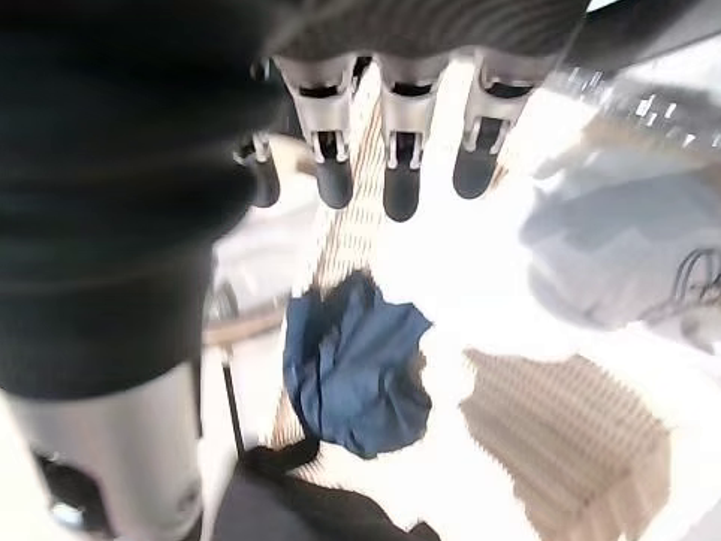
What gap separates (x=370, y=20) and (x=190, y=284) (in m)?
0.049

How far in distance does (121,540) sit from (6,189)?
0.318ft

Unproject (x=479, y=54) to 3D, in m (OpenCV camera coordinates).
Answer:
(0.022, -0.039, 0.092)

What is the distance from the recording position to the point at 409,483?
46.4 cm

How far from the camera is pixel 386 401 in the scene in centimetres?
42.3

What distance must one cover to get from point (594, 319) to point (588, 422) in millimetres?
109

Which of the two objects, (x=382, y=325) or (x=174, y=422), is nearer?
(x=174, y=422)

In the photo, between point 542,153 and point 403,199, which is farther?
point 542,153

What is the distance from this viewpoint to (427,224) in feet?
1.354

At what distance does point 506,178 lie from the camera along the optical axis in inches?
13.79

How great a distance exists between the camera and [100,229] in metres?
0.060

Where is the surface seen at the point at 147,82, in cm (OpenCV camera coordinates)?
(-2.4, -2.1, 5.4)

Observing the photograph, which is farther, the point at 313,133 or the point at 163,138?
the point at 313,133

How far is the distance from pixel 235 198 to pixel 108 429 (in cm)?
5.0

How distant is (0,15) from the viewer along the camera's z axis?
0.146 ft

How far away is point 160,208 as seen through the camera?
6.3 centimetres

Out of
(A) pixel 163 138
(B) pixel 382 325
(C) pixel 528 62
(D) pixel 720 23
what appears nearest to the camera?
(A) pixel 163 138

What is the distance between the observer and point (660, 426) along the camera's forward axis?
13.18 inches

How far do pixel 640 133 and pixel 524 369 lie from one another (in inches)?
7.38

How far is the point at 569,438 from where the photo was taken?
37.1cm

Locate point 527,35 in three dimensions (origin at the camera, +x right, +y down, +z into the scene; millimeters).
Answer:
(27, -39, 84)

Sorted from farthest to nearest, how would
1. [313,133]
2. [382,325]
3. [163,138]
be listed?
[382,325] → [313,133] → [163,138]

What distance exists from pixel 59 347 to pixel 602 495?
408 millimetres
